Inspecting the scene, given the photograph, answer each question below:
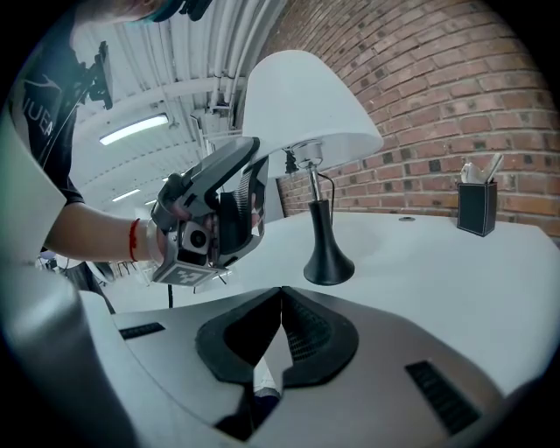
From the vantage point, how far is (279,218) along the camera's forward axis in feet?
4.260

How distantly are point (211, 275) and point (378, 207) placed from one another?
67.0cm

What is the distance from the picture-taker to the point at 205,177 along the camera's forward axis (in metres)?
0.123

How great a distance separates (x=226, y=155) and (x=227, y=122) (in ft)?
9.382

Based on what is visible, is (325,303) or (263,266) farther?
(263,266)

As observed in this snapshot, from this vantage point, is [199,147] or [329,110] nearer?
[329,110]

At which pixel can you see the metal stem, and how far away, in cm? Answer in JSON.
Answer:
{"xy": [314, 185], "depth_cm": 21.0}

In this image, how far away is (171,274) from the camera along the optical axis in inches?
3.99

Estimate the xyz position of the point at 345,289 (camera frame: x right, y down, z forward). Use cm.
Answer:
(10.2, 10.7, 18.7)

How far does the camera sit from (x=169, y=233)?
0.107 metres

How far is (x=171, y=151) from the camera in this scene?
2710 millimetres

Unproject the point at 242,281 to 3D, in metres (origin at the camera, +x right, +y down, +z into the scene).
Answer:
(-0.089, 0.135, 0.282)

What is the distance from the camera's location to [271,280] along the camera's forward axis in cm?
26.3

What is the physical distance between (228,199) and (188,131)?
11.974 feet

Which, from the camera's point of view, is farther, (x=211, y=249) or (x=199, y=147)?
(x=199, y=147)

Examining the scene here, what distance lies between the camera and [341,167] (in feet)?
2.117

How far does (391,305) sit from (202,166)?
285 millimetres

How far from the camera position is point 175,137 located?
7.581ft

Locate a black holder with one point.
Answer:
[476,209]
